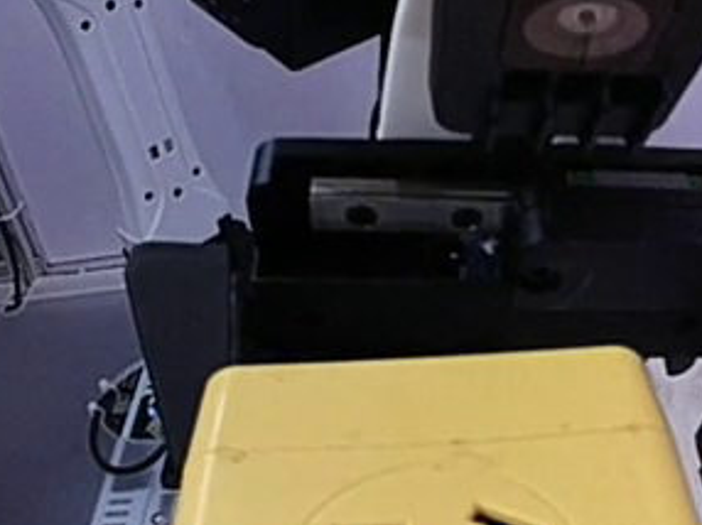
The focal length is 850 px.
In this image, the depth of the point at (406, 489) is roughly 0.089 meters.
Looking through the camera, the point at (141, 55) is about 0.467 meters away.
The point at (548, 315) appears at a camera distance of 0.169 meters.
